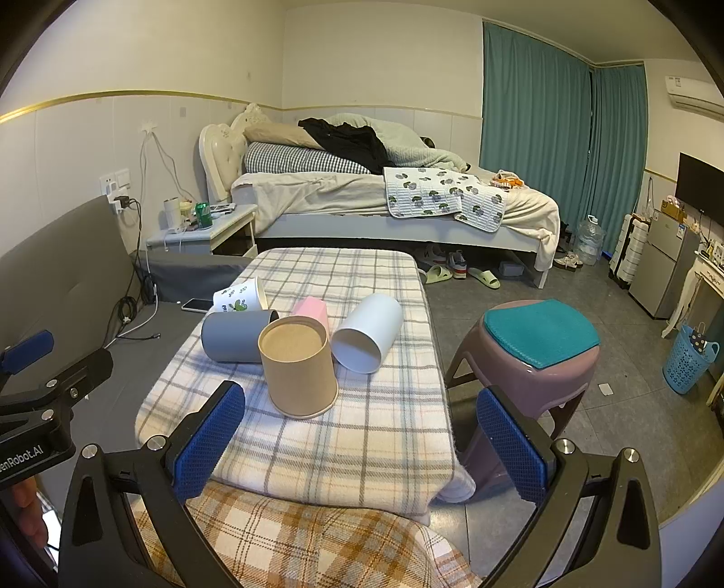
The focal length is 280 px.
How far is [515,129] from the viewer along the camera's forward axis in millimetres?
2210

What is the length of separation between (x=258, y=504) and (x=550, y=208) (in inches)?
69.48

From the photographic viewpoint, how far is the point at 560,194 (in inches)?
98.51

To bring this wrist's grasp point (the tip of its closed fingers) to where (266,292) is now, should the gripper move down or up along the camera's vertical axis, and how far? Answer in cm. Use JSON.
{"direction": "up", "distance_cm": 6.0}

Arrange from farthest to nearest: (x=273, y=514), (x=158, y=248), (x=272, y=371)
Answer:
1. (x=158, y=248)
2. (x=272, y=371)
3. (x=273, y=514)

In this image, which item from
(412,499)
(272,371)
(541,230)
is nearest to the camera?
(412,499)

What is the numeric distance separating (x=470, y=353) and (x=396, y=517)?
0.41m

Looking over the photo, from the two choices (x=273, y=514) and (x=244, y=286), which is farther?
(x=244, y=286)

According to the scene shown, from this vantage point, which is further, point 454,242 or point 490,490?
point 454,242

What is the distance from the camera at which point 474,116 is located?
2201 millimetres

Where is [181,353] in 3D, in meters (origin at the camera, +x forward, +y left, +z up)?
(0.358, 0.275, -0.075)

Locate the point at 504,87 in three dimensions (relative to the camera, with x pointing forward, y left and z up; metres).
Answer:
(1.968, -1.486, 2.263)

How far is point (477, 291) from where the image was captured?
151.2 centimetres

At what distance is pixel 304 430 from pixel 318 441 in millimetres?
21

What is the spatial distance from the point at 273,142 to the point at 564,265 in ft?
7.79

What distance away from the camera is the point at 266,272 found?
589 millimetres

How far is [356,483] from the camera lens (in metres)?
0.22

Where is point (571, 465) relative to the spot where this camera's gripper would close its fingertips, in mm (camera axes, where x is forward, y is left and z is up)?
(-78, -57, -8)

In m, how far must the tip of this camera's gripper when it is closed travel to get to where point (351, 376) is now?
0.22

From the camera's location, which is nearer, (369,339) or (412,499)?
(412,499)

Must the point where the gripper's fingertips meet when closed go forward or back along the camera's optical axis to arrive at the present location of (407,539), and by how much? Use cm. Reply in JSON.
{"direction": "forward", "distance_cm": 3.8}

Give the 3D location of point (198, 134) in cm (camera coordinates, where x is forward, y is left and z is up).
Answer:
(114.6, 91.5, 95.3)

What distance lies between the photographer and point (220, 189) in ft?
4.41

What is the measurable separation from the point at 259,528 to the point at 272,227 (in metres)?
1.50

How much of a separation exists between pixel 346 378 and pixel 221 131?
64.83 inches

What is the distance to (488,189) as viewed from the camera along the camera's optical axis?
52.01 inches

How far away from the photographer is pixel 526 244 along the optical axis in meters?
1.40
